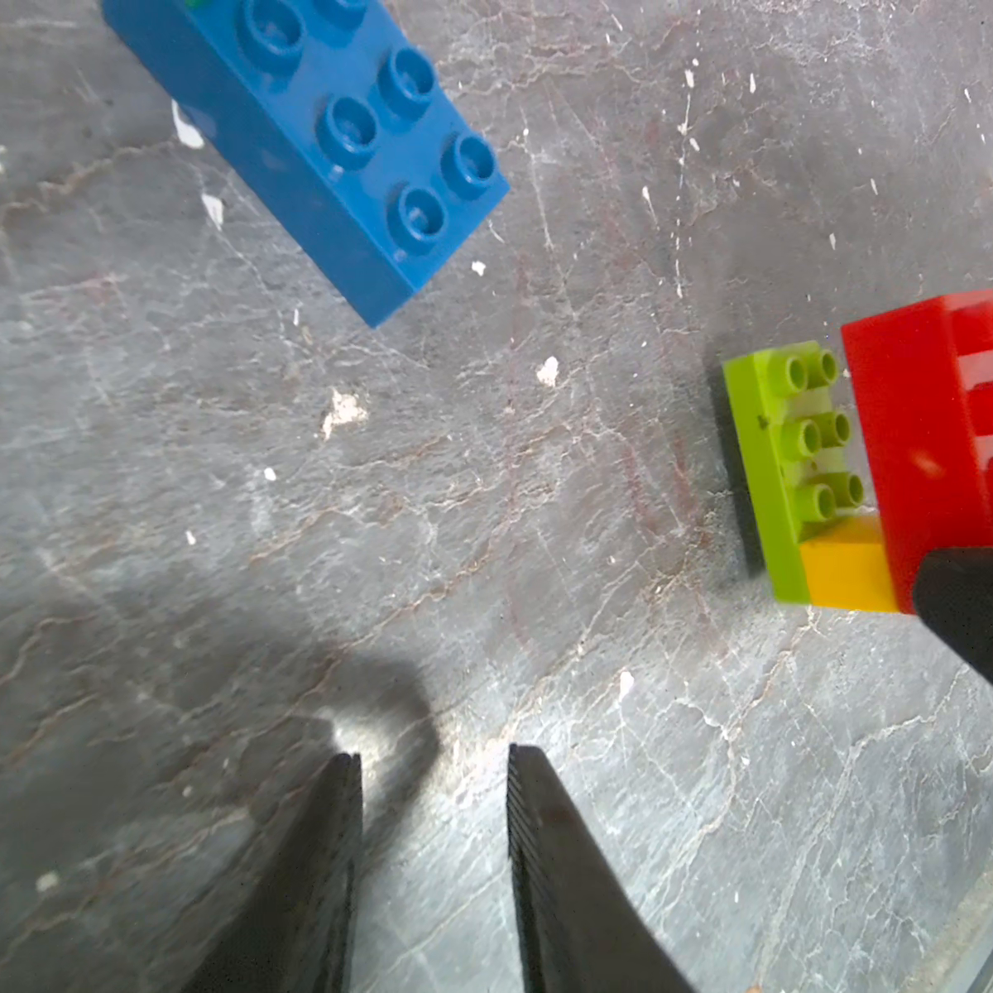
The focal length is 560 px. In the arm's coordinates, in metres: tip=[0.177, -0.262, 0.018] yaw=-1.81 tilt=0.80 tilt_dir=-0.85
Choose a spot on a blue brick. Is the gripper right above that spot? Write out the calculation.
Blue brick: at (330, 146)
Where the gripper would land: (409, 773)
Gap right in the image ≈ -0.025 m
Gap up in the image ≈ 0.096 m
Image right, in the arm's axes = (cos(yaw), sin(yaw)) = (cos(-1.81), sin(-1.81)) = (-0.237, -0.972)
Image up, in the arm's axes = (-sin(yaw), cos(yaw)) = (0.972, -0.237)
Move = gap right · image right + gap up · image up = -0.025 · (-0.237, -0.972) + 0.096 · (0.972, -0.237) = (0.099, 0.002) m
Goal = tip + move = (0.177, -0.262) + (0.099, 0.002) = (0.276, -0.260) m
Distance to move = √(0.099² + 0.002²) = 0.099 m
Lined up (within 0.02 m)? 0.099 ≥ 0.02, so no
